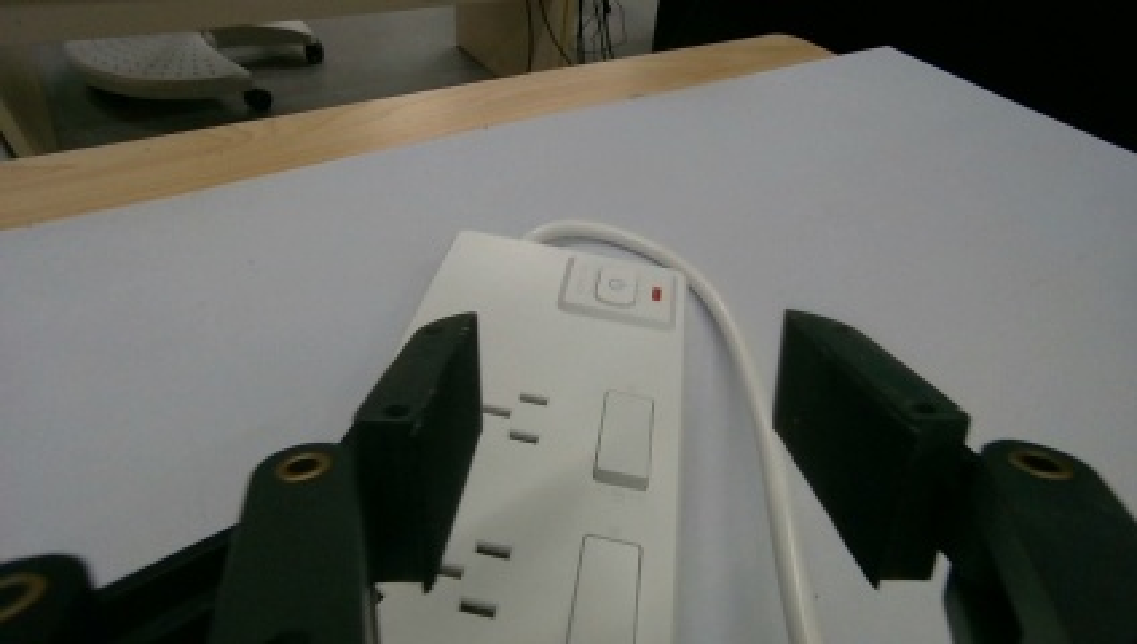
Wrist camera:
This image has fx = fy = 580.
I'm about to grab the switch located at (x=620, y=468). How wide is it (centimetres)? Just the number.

1.3

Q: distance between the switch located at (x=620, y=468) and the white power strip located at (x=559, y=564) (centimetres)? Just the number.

2.9

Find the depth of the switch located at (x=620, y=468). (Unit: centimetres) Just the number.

14.9

